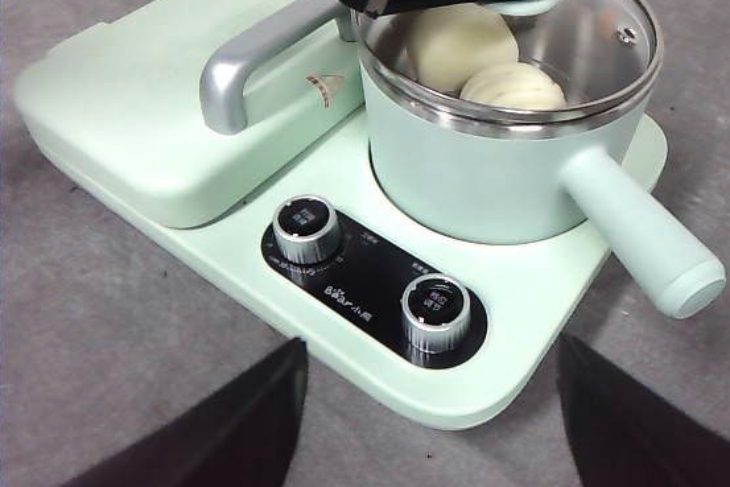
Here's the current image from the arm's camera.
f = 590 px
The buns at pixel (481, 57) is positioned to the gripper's right.
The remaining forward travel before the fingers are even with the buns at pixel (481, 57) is 24 cm.
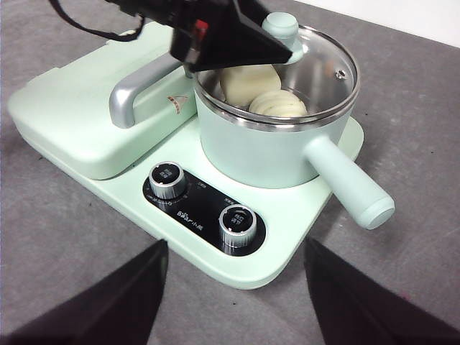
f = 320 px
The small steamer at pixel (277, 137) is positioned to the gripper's right.
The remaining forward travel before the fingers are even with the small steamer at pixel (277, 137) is 16 cm.
